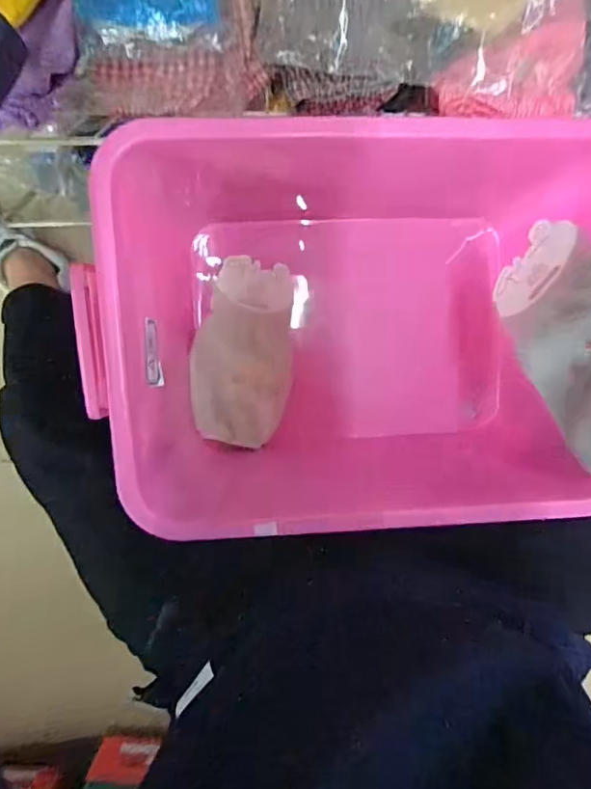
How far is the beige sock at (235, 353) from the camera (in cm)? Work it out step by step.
Opposite edges: (244, 256), (241, 448)
True span ≈ 27.5 cm
Apparent span = √((244 - 241)² + (448 - 256)²) = 192 px
Focal length ≈ 540 px
Depth = focal length · true span / apparent span = 540 · 27.5 / 192 = 77.3 cm
